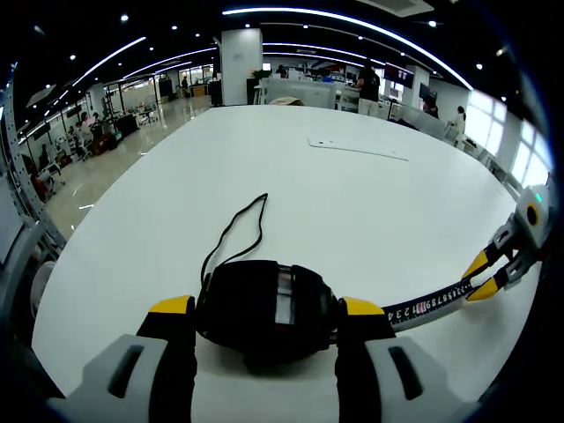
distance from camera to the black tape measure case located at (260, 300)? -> 0.08 m
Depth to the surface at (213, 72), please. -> 4.50 m
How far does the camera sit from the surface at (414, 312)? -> 0.13 m
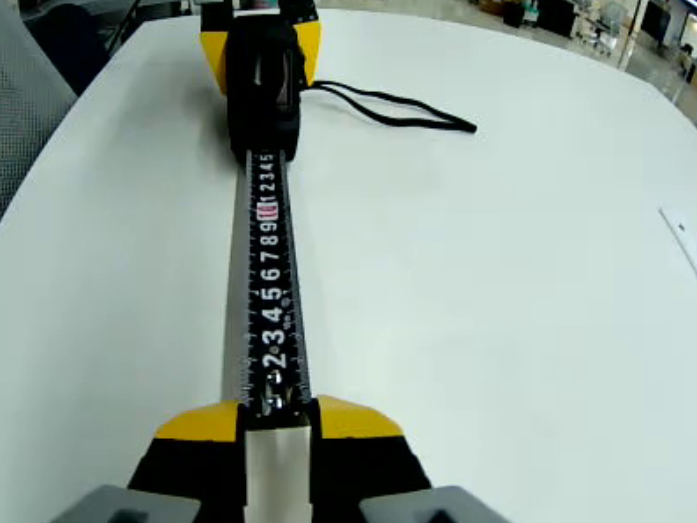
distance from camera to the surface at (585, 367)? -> 0.18 m
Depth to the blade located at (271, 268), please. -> 0.16 m
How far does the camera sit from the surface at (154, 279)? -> 0.17 m
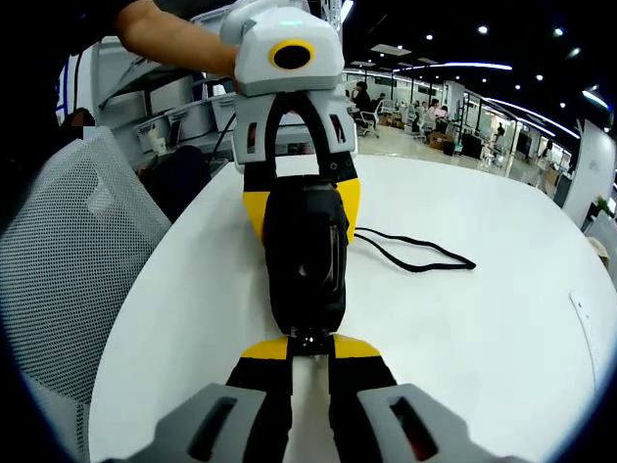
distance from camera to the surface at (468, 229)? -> 0.23 m
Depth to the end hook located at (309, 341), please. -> 0.11 m
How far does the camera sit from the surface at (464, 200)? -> 0.29 m
